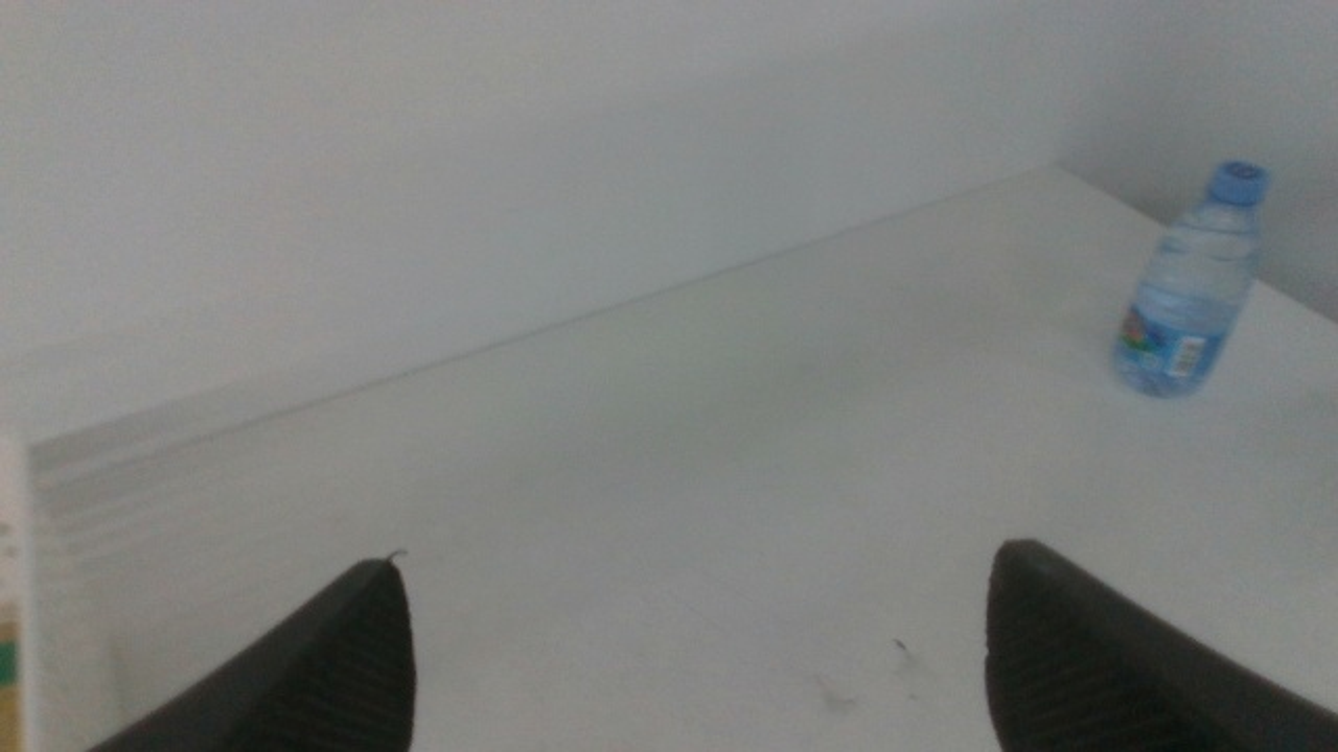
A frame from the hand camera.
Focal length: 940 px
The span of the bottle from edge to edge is 0.064 m.
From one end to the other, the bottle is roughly 0.162 m.
